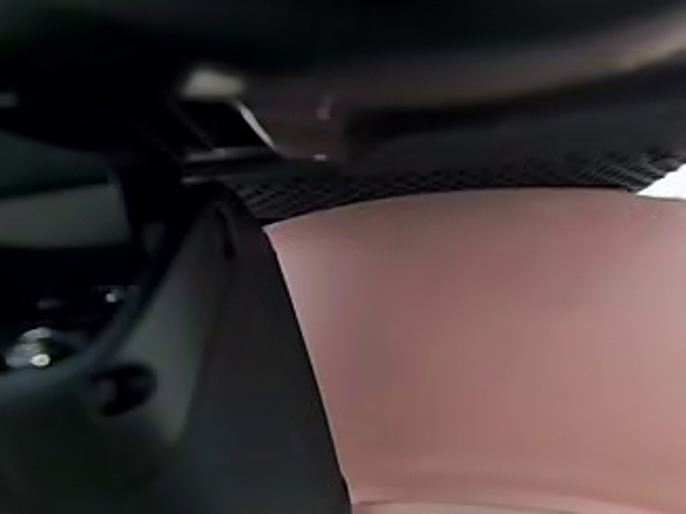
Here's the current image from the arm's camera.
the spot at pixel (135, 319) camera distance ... 0.049 meters
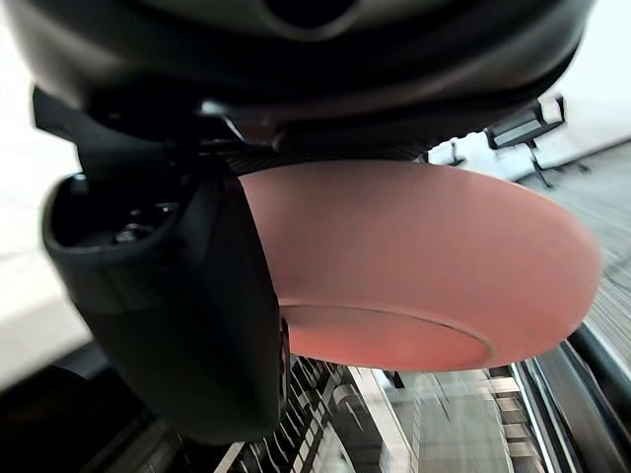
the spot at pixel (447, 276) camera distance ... 0.079 meters
